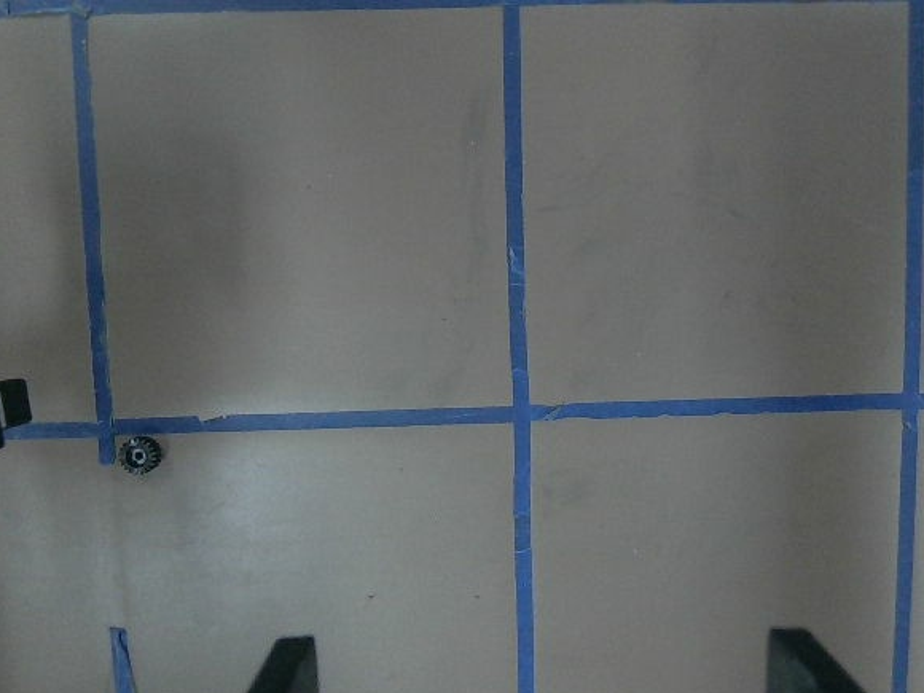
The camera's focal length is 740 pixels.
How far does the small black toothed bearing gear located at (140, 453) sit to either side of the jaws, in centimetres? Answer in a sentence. Compared with the fingertips, the small black toothed bearing gear located at (140, 453) sits off to the side by 21.2 cm to the left.
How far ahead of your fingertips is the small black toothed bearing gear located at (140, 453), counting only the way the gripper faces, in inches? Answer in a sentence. Ignoring sideways offset, the small black toothed bearing gear located at (140, 453) is ahead of the fingertips along the gripper's pointing direction by 10.6 in.
